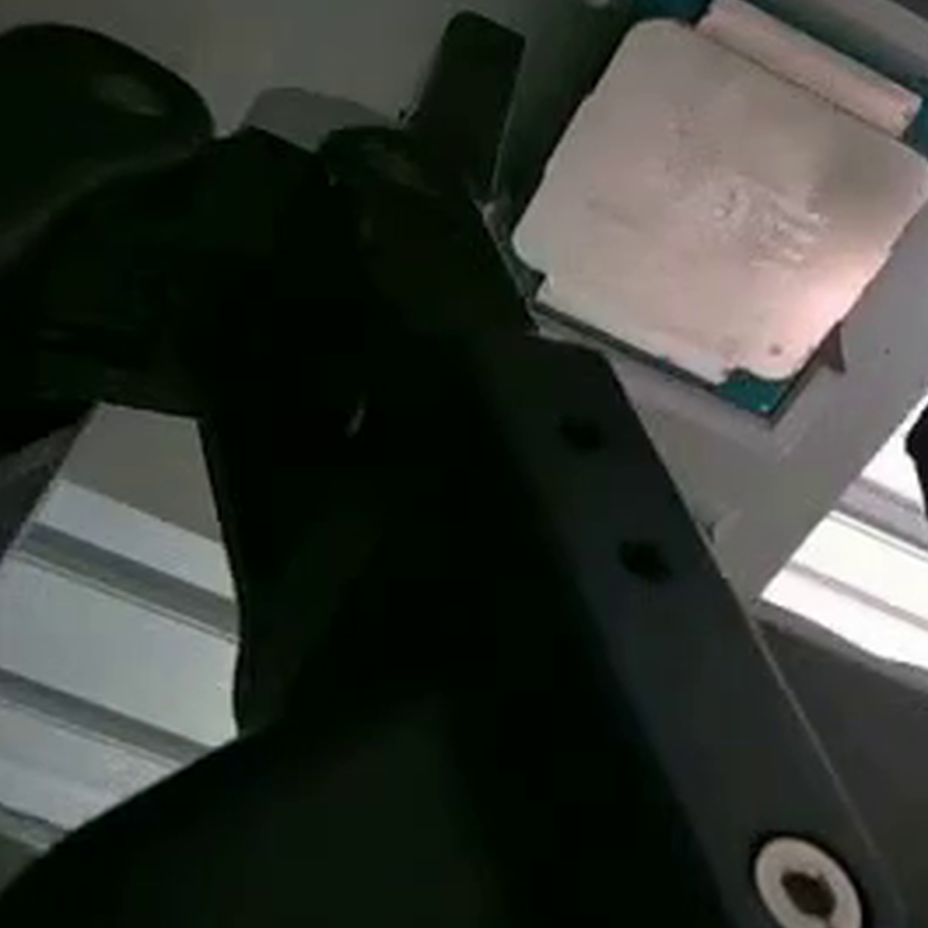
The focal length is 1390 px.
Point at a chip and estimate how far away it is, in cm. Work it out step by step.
Location: (723, 204)
Endpoints: (565, 136), (856, 297)
Size in the image = sqrt((856 - 565)**2 + (297 - 136)**2) = 333 px
True size ~ 4.3 cm
Depth = focal length * true size / size in the image = 1390 * 4.3 / 333 = 17.9 cm
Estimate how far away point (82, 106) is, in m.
0.097
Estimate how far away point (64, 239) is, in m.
0.089
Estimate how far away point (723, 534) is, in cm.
21.9
